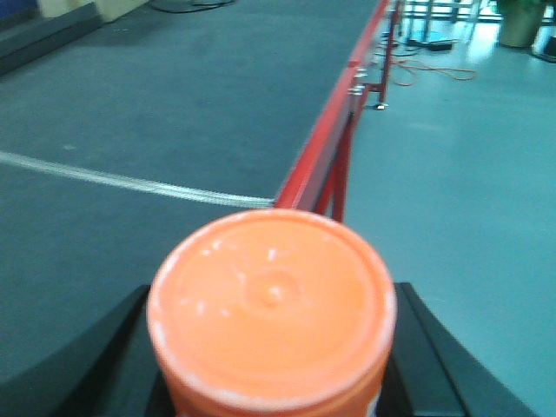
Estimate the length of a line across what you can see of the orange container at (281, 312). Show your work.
Real size ≈ 4.9 cm
Edge pixels: (147, 312), (395, 312)
Apparent size = 395 - 147 = 248 px
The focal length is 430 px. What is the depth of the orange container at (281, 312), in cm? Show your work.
Depth = focal length · real size / apparent size = 430 · 4.9 / 248 = 8.5 cm
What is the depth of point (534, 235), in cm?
162.1
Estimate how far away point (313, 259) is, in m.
0.10
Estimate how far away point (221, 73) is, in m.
1.09
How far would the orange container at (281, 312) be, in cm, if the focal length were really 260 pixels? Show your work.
Depth = focal length · real size / apparent size = 260 · 4.9 / 248 = 5.1 cm
